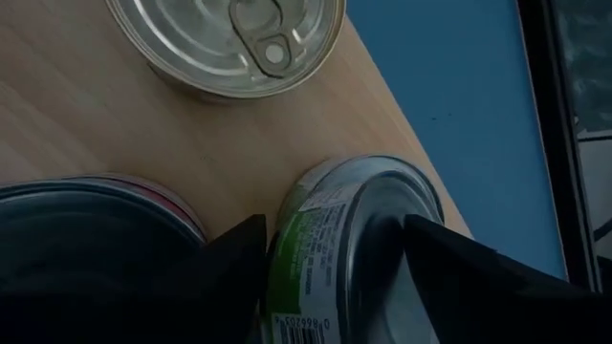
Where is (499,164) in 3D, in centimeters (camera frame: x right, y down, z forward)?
(17.5, -0.8, 28.2)

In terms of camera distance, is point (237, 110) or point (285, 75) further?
point (237, 110)

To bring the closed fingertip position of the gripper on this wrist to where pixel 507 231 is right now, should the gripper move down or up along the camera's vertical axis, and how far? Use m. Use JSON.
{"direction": "down", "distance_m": 0.037}

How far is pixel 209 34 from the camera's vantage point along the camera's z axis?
108 mm

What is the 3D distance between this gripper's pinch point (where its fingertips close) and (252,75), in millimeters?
63

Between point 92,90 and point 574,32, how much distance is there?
1803 mm

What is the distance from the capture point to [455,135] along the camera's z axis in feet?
0.85

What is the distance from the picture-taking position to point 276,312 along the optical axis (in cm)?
9.0

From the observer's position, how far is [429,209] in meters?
0.12

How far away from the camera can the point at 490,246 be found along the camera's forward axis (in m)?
0.29

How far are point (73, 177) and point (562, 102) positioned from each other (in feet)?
1.24

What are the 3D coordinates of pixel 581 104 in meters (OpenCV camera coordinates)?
(1.238, -0.312, 1.394)

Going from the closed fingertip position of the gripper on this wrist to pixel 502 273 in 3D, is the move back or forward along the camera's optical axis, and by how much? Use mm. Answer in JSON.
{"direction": "back", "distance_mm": 45}

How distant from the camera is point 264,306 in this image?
9.5 centimetres

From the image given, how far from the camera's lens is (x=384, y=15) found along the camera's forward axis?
0.741ft

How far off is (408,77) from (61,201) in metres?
0.23

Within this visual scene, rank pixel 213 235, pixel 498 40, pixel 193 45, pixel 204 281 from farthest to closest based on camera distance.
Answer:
1. pixel 498 40
2. pixel 213 235
3. pixel 193 45
4. pixel 204 281

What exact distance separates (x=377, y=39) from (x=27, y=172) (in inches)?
8.44

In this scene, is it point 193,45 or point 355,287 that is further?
point 193,45

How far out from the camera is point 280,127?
0.531ft

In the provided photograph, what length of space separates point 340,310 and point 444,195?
0.15 meters

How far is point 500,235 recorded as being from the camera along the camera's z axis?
0.951ft

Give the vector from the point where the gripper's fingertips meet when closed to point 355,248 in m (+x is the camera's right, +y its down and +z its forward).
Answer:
(0.002, 0.002, -0.024)

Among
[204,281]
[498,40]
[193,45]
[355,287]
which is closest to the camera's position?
[204,281]

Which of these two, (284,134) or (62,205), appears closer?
(62,205)

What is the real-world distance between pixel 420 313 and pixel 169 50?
4.76 inches

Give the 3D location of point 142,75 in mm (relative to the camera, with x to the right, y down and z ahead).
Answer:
(-73, -43, 136)
